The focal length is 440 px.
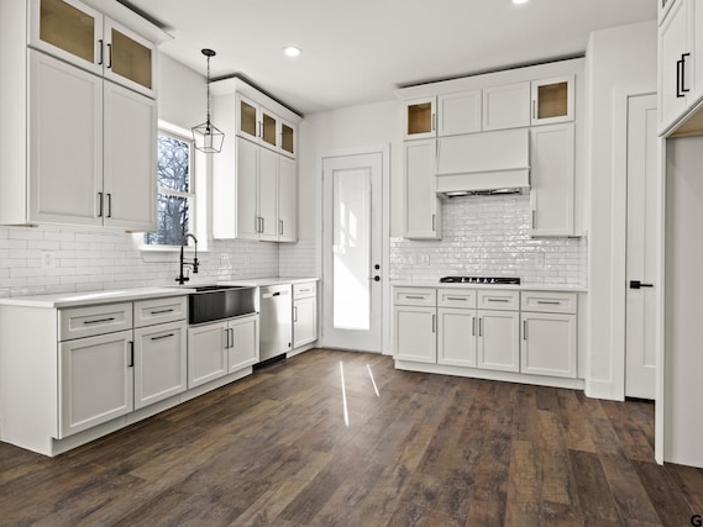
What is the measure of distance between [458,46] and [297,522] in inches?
152

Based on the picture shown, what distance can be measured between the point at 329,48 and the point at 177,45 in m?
1.33

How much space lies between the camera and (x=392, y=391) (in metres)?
3.85

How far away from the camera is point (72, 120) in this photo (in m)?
2.92

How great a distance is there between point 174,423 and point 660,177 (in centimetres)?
344

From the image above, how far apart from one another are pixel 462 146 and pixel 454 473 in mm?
3149

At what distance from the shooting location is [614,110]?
11.8 feet

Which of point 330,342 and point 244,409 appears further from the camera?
point 330,342

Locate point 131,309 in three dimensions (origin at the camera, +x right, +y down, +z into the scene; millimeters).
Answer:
(-1506, 313, 3058)

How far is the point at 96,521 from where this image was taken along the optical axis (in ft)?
6.49

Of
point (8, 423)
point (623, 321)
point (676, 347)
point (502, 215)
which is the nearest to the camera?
point (676, 347)

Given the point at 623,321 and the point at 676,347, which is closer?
the point at 676,347

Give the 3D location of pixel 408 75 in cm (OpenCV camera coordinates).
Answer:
(59, -195, 456)

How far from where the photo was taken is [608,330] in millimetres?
3644

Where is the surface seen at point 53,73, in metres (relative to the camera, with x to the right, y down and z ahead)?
(-1.87, -1.19, 2.81)

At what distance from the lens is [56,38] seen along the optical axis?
2833 millimetres

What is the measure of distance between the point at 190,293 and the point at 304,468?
1.76 m

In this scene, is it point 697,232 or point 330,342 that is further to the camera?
point 330,342

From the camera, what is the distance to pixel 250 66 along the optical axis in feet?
14.2

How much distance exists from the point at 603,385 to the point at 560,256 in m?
1.30

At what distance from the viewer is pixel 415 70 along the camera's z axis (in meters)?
4.44

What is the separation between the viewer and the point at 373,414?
331 centimetres

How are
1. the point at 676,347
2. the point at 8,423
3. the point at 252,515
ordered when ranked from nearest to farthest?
the point at 252,515 < the point at 676,347 < the point at 8,423
